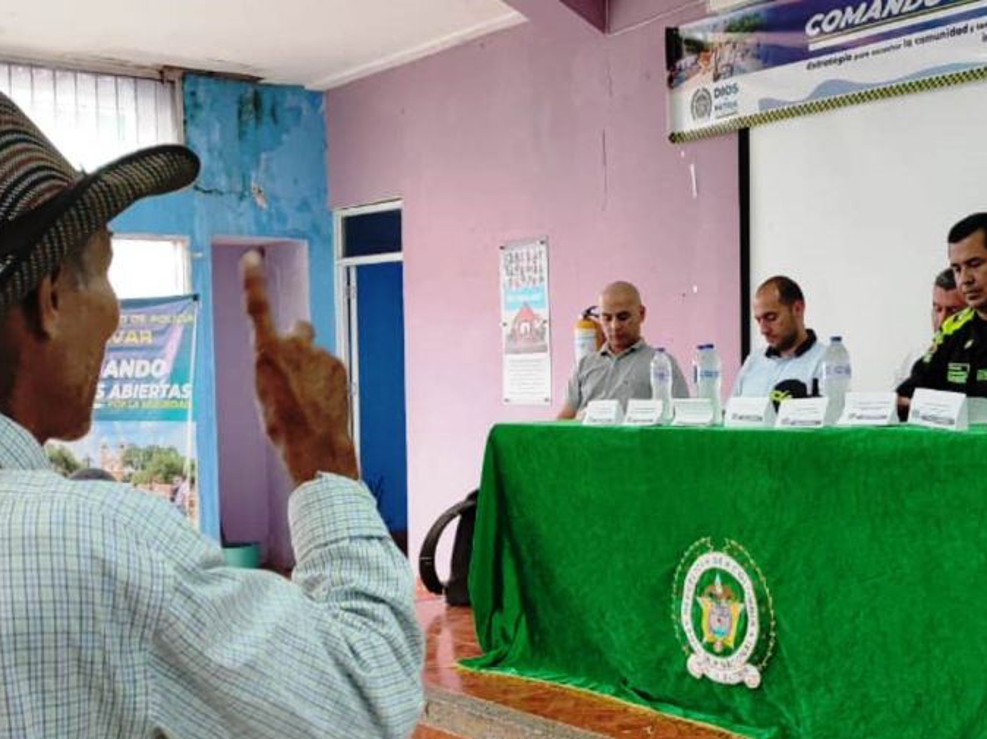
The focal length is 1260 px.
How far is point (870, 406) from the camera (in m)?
2.738
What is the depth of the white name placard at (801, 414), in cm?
283.8
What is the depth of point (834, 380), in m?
3.172
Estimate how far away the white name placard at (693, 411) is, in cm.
317.2
